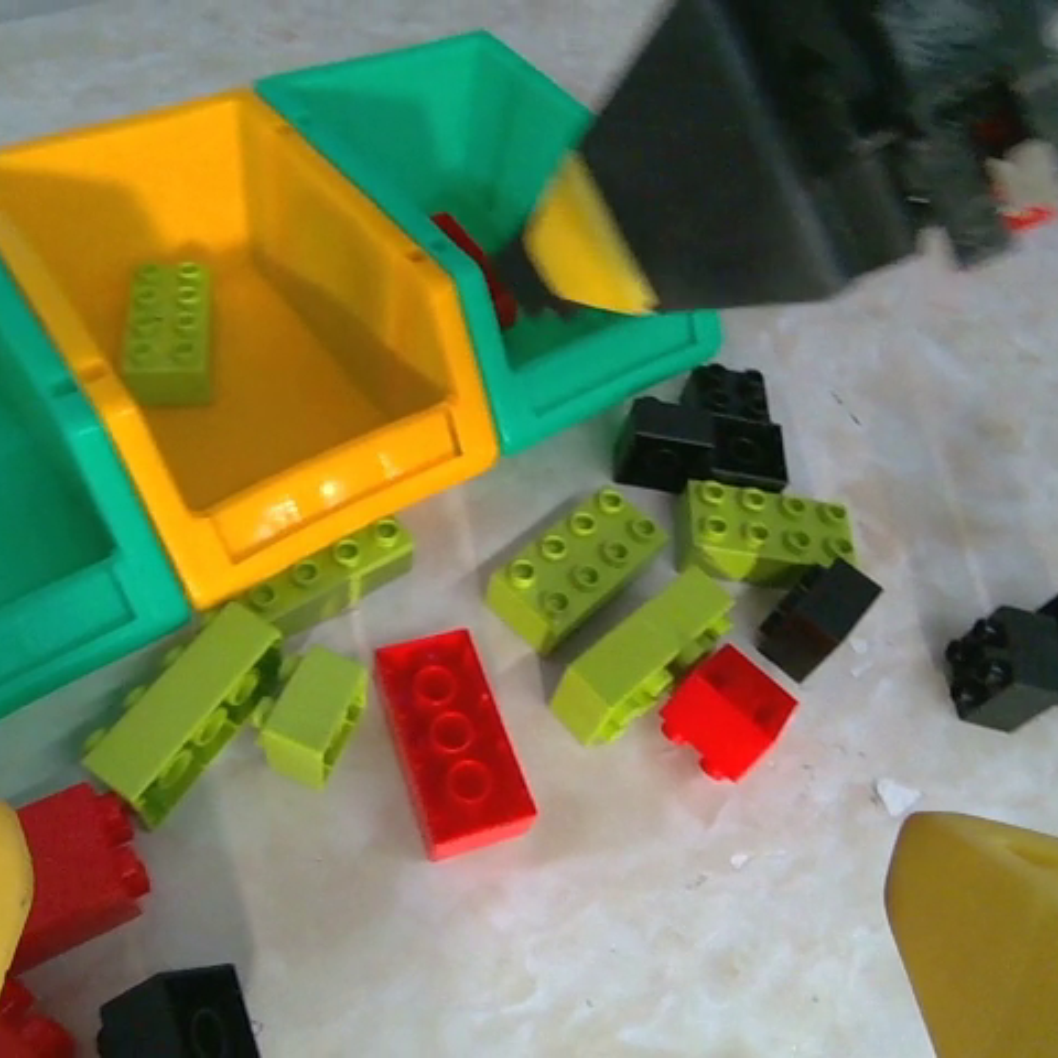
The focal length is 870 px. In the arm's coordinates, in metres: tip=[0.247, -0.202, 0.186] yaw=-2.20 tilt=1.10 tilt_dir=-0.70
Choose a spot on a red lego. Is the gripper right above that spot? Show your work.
Red lego: at (468, 787)
Where the gripper would land: (363, 1048)
Offset right in the image ≈ 0.025 m
Offset up in the image ≈ 0.065 m
Image right, in the arm's axes = (cos(yaw), sin(yaw)) = (cos(-2.20), sin(-2.20)) = (-0.589, -0.808)
Image up, in the arm's axes = (-sin(yaw), cos(yaw)) = (0.808, -0.589)
Move = offset right × image right + offset up × image up = 0.025 × (-0.589, -0.808) + 0.065 × (0.808, -0.589) = (0.038, -0.058) m
New position = tip + move = (0.247, -0.202) + (0.038, -0.058) = (0.285, -0.260) m
Distance to move = √(0.038² + (-0.058)²) = 0.069 m
Lined up (within 0.02 m)? 0.069 ≥ 0.02, so no
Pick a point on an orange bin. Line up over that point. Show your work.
Orange bin: at (349, 413)
Where the gripper would land: (363, 1048)
Offset right in the image ≈ -0.022 m
Offset up in the image ≈ 0.224 m
Image right, in the arm's axes = (cos(yaw), sin(yaw)) = (cos(-2.20), sin(-2.20)) = (-0.589, -0.808)
Image up, in the arm's axes = (-sin(yaw), cos(yaw)) = (0.808, -0.589)
Move = offset right × image right + offset up × image up = -0.022 × (-0.589, -0.808) + 0.224 × (0.808, -0.589) = (0.194, -0.114) m
New position = tip + move = (0.247, -0.202) + (0.194, -0.114) = (0.441, -0.316) m
Distance to move = √(0.194² + (-0.114)²) = 0.225 m
Lined up before moving (within 0.02 m)? 0.225 ≥ 0.02, so no
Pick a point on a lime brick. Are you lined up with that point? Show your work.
Lime brick: at (594, 549)
Where the gripper would land: (363, 1048)
Offset right in the image ≈ 0.070 m
Offset up in the image ≈ 0.155 m
Image right, in the arm's axes = (cos(yaw), sin(yaw)) = (cos(-2.20), sin(-2.20)) = (-0.589, -0.808)
Image up, in the arm's axes = (-sin(yaw), cos(yaw)) = (0.808, -0.589)
Move = offset right × image right + offset up × image up = 0.070 × (-0.589, -0.808) + 0.155 × (0.808, -0.589) = (0.084, -0.148) m
New position = tip + move = (0.247, -0.202) + (0.084, -0.148) = (0.331, -0.350) m
Distance to move = √(0.084² + (-0.148)²) = 0.170 m
Lined up (within 0.02 m)? 0.170 ≥ 0.02, so no
